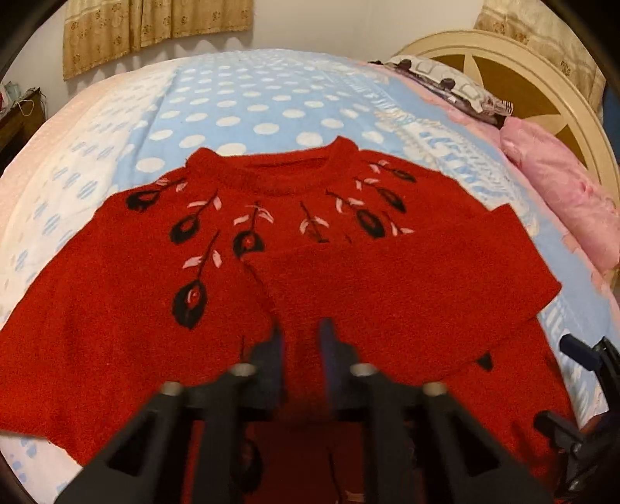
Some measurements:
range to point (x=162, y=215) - 6.2 in
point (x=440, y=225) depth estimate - 7.2 in
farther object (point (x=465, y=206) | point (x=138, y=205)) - point (x=465, y=206)
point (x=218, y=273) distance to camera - 5.5 in
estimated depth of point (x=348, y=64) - 25.2 in
